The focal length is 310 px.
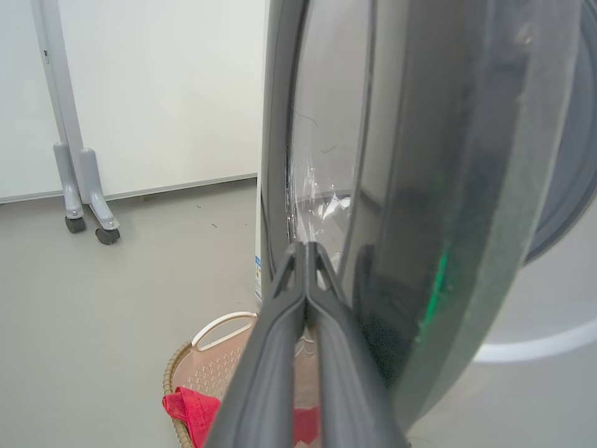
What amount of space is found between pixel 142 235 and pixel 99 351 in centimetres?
53.1

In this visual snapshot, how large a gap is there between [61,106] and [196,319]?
70.5 cm

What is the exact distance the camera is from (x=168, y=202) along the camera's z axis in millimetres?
1299

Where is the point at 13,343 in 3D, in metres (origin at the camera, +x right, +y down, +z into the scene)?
(-0.567, 0.237, 0.556)

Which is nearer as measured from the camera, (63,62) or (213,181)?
(63,62)

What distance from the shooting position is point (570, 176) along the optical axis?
0.702 feet

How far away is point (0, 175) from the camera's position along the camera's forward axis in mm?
839

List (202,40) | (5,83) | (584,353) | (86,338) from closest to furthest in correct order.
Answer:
1. (584,353)
2. (86,338)
3. (5,83)
4. (202,40)

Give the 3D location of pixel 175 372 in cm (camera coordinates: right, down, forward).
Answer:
(-15.1, 18.2, 35.3)

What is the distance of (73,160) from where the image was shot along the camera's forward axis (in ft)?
2.918

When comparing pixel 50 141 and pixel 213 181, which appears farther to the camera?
pixel 213 181

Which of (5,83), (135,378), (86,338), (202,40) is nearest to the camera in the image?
(135,378)

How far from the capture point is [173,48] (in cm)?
96.6

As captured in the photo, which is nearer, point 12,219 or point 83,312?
point 83,312

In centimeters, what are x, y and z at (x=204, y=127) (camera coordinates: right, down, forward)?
(-33.4, -33.8, 109.3)

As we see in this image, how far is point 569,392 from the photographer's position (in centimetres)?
22.1

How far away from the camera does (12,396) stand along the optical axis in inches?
17.80

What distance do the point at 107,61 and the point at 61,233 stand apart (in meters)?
0.569

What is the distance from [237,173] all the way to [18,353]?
865 millimetres

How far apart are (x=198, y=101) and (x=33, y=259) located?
0.709 m

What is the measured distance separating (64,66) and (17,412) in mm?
823

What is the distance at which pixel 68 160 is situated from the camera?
2.930 ft

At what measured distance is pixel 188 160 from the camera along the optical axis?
1092 mm
